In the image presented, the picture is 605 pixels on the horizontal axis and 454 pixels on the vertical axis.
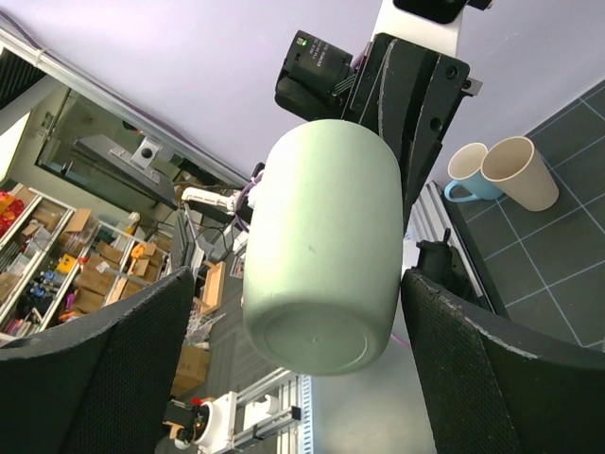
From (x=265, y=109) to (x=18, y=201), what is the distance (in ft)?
12.124

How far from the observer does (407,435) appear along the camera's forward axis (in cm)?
64.4

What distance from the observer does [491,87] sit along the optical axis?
749mm

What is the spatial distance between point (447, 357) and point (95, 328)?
0.089m

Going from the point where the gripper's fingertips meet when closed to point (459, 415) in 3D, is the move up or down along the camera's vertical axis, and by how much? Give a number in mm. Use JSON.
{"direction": "down", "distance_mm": 30}

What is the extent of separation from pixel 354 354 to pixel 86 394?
0.088 m

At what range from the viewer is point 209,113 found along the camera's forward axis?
0.770 meters

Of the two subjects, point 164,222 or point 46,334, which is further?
point 164,222

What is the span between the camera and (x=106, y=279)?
11.328ft

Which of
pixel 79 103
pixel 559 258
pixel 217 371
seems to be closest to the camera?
pixel 559 258

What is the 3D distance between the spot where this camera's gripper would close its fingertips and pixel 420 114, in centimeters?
13.5

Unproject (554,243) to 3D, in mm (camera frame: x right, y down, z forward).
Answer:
(417, 28, 610)

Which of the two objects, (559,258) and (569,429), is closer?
(569,429)

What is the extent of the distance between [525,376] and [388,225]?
81 millimetres

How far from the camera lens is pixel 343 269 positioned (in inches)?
4.75

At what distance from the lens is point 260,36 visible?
664 mm

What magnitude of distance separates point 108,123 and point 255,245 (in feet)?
16.811

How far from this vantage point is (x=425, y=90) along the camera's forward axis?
8.88 inches

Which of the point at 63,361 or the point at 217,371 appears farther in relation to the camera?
the point at 217,371

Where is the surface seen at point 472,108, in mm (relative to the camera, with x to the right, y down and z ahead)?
(358, -252, 782)

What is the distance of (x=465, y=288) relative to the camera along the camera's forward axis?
0.681 metres

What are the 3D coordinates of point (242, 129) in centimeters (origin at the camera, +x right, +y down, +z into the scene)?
(-13.2, -20.9, 79.4)

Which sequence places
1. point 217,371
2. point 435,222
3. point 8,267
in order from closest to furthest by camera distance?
1. point 435,222
2. point 217,371
3. point 8,267

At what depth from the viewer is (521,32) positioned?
26.62 inches

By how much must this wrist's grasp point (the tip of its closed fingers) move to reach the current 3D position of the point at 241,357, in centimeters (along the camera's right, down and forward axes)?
(-45.6, 93.9, 256.2)

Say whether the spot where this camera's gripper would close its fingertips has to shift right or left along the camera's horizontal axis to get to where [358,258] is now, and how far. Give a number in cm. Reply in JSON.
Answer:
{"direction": "right", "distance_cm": 2.1}

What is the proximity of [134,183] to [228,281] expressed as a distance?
300.9 centimetres
